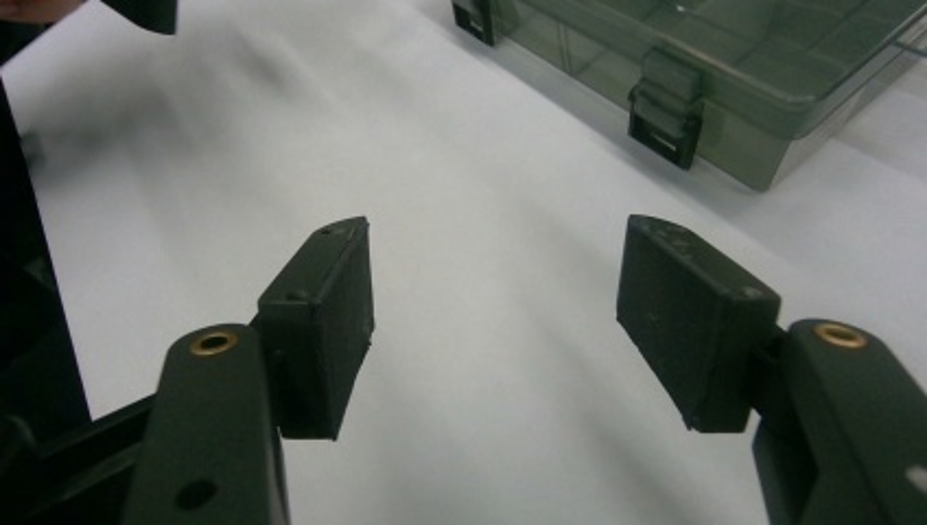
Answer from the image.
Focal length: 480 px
How far should the jaws open to grab the black latch seen at column 665, row 125 (centimetres)?
2.5
Tell me: the box or the black latch seen at column 665, row 125, which is nearer the camera?
box
